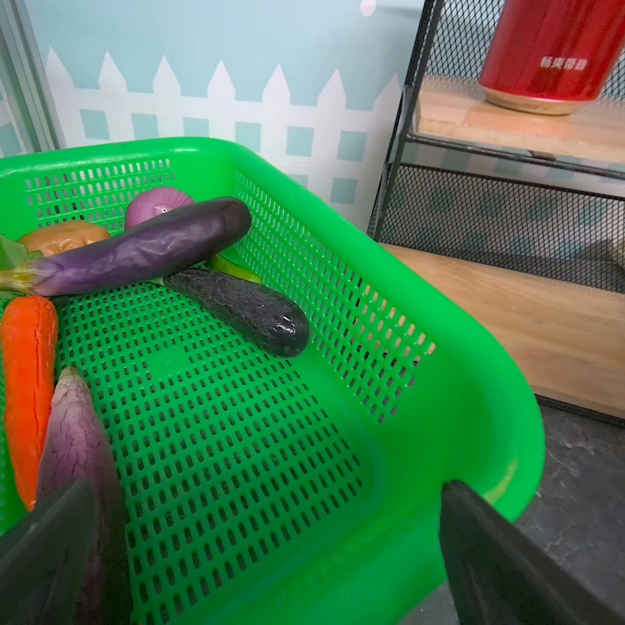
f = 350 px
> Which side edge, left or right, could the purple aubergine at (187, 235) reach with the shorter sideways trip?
left
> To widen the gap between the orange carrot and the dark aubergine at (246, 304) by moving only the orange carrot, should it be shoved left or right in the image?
left
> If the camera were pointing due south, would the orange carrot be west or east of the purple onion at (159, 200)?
east
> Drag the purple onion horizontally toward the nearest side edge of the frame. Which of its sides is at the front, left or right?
left
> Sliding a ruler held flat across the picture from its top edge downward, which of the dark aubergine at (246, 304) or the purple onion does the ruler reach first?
the purple onion
